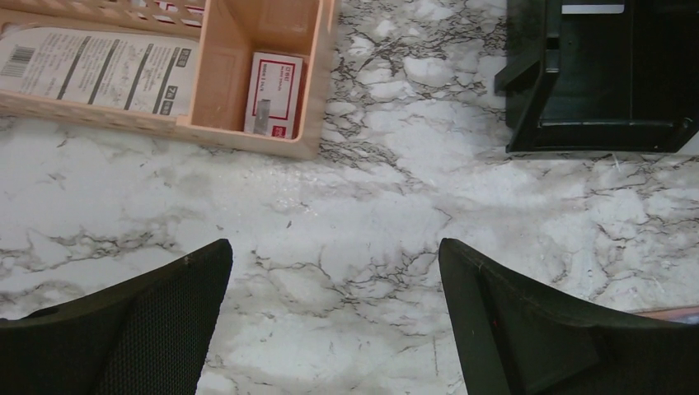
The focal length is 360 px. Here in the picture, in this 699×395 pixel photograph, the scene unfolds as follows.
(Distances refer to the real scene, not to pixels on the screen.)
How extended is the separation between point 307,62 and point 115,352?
9.72 inches

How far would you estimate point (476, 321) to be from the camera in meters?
0.108

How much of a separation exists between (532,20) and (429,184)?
130 mm

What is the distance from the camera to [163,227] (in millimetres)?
284

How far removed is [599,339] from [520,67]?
221 millimetres

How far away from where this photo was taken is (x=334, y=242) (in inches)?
11.16

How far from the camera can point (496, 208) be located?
0.927 feet

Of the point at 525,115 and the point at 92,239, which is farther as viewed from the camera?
the point at 92,239

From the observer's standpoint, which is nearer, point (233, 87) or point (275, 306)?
point (233, 87)

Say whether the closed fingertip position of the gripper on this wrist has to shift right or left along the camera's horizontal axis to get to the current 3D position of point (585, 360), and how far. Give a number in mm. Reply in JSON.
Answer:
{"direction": "right", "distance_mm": 46}

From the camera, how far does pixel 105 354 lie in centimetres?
7.2

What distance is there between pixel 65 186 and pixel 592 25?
0.438 m

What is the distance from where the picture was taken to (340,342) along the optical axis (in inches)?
11.19

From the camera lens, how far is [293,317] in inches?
11.19

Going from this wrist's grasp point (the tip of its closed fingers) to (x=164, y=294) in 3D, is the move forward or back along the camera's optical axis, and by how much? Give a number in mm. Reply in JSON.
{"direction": "back", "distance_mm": 55}

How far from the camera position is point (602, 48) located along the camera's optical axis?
278 mm

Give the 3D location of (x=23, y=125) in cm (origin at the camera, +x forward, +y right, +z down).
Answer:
(28.4, -26.4, -6.2)

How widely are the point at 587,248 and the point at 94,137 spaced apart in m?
0.404

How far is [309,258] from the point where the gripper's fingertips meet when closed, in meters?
0.140

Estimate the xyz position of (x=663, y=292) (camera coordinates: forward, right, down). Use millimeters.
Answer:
(282, 248, 72)

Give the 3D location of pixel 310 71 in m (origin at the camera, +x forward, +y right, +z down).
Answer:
(0.195, -0.023, -0.072)

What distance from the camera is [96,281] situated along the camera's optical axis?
0.935ft

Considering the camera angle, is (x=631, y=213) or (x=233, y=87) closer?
(x=233, y=87)

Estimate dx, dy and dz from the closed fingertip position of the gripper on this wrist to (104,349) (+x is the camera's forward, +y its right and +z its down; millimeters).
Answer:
(-78, -43, 11)

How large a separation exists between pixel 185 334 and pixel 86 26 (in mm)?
288
